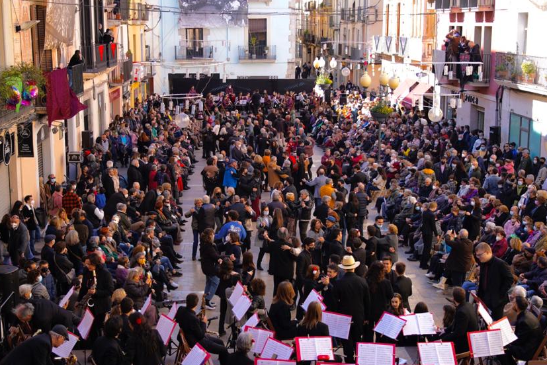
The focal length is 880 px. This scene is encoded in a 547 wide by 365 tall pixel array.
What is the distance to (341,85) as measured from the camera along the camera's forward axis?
2077 inches

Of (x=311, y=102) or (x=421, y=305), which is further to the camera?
(x=311, y=102)

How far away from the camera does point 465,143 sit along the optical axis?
2948cm

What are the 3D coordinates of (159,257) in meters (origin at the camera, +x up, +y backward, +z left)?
(-1.43, -16.62, 2.17)

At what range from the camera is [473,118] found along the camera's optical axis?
34209 mm

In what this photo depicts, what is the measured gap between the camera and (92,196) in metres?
18.9

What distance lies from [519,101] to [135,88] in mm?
24775

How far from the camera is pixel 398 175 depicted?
24.8 m

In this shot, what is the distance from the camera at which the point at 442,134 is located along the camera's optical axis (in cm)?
3041

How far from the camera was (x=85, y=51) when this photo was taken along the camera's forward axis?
28984 millimetres

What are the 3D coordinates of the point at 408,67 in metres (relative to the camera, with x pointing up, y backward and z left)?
(5.65, -43.35, -6.65)

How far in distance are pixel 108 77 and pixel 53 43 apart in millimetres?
12574

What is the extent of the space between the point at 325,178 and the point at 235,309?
30.3ft

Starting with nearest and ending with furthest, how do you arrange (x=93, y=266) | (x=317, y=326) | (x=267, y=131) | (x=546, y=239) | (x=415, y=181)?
(x=317, y=326)
(x=93, y=266)
(x=546, y=239)
(x=415, y=181)
(x=267, y=131)

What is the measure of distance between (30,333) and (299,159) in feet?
44.1

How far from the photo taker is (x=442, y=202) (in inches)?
816

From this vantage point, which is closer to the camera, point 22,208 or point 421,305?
point 421,305

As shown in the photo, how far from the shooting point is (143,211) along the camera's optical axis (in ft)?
66.1

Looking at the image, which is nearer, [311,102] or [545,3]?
[545,3]

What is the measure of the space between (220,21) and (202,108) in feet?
49.7

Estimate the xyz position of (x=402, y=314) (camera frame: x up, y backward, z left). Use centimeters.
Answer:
(-185, -1232, -181)

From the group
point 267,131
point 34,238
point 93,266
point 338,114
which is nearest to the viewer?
point 93,266

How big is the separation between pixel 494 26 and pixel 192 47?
91.4 ft
